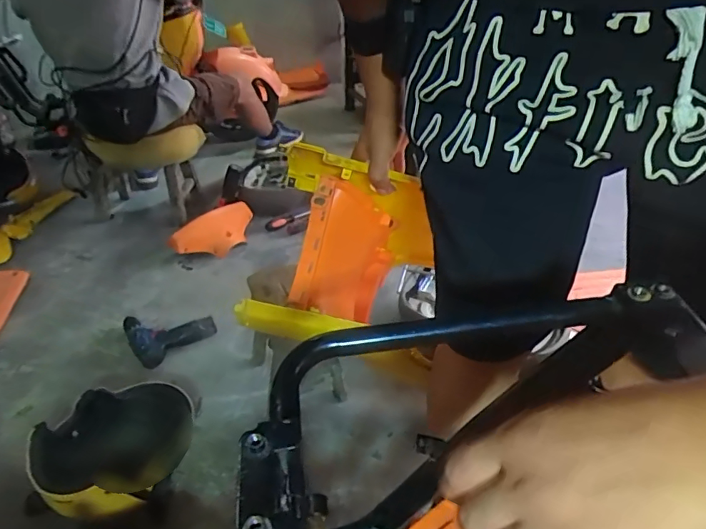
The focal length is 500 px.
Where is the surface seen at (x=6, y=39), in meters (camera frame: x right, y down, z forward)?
(-1.431, -0.927, 2.056)

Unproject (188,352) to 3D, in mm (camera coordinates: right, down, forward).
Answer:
(-401, 214, 1197)

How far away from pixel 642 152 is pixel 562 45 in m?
0.107

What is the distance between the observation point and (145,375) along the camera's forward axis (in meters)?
1.127

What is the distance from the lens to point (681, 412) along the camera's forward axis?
0.206 m

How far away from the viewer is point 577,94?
1.379 feet

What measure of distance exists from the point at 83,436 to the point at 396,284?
71.5 centimetres

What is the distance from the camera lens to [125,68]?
4.568 feet

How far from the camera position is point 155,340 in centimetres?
119.9

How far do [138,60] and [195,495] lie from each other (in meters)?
1.192

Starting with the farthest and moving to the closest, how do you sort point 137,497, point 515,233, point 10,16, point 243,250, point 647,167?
point 10,16
point 243,250
point 137,497
point 515,233
point 647,167

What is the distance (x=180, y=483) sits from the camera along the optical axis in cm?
87.8

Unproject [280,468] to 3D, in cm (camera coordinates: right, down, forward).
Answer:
(-3.8, 10.6, 25.6)

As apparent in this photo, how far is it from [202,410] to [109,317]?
0.449 m

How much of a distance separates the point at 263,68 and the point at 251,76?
0.122 metres

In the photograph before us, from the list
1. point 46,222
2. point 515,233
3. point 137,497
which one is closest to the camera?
point 515,233

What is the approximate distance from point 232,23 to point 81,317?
179.7 centimetres

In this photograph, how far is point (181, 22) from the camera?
1898mm

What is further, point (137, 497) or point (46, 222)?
point (46, 222)

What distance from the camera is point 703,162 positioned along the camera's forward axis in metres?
0.413

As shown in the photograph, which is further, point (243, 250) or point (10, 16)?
point (10, 16)

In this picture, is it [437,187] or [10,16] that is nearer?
[437,187]

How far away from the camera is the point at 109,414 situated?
0.904m
